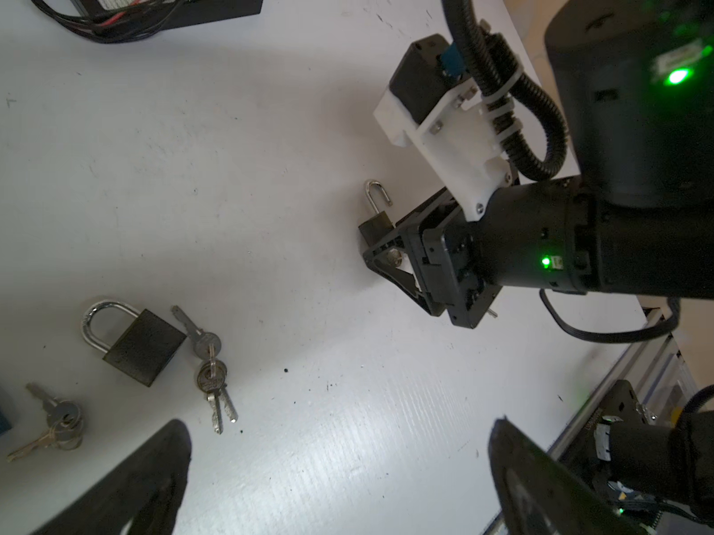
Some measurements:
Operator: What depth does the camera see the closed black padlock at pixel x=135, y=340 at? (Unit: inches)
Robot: 6.3 inches
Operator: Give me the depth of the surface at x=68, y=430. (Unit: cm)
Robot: 14.5 centimeters
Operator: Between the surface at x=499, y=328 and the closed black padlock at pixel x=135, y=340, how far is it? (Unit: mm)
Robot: 322 millimeters
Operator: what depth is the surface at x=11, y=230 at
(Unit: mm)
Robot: 153 millimeters
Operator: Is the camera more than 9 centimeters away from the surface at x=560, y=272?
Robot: yes
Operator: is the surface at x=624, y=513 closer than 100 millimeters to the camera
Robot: no
